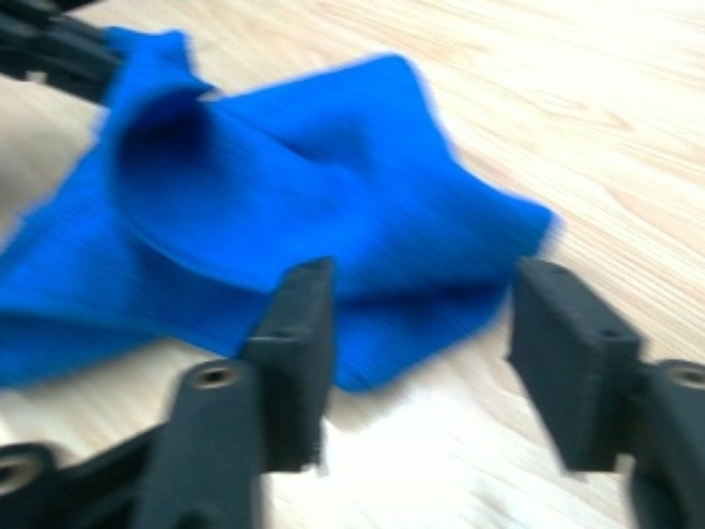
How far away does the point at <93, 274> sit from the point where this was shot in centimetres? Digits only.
17.1

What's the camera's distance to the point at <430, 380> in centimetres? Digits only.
16.3

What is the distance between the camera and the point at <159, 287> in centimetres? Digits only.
17.7

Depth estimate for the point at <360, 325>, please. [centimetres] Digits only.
16.8

